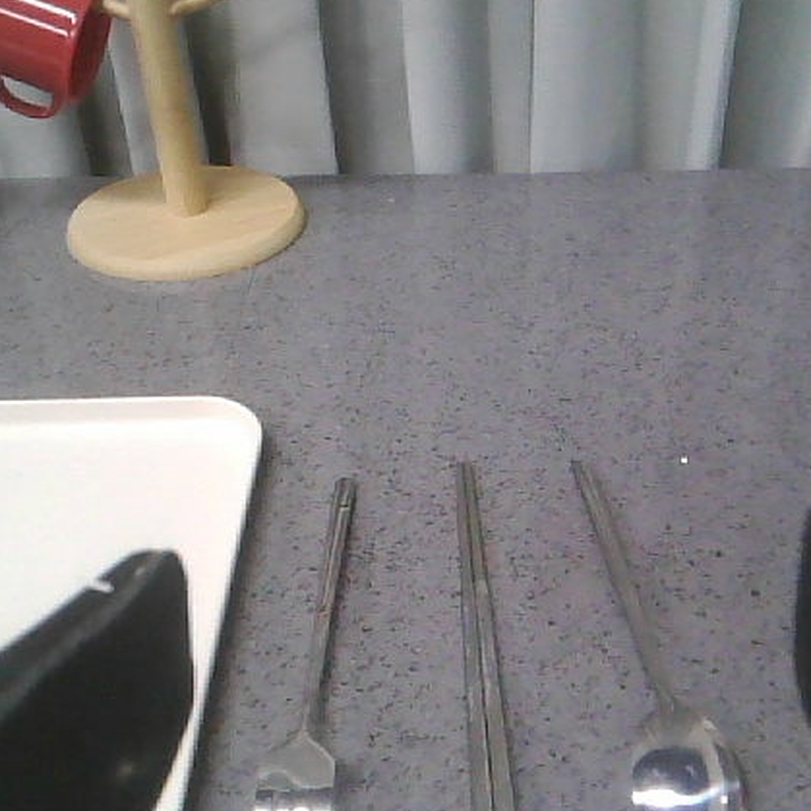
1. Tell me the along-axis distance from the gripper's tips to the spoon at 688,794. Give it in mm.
About 143 mm
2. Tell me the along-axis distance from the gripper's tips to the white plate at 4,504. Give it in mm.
About 265 mm
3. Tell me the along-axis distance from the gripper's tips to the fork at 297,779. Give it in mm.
About 145 mm
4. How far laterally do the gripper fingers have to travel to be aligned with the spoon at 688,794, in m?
Right by 0.062 m
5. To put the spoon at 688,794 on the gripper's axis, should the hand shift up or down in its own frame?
Down
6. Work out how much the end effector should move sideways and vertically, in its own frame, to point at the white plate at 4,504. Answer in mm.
Left by 211 mm; down by 136 mm
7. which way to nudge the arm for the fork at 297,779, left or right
Left
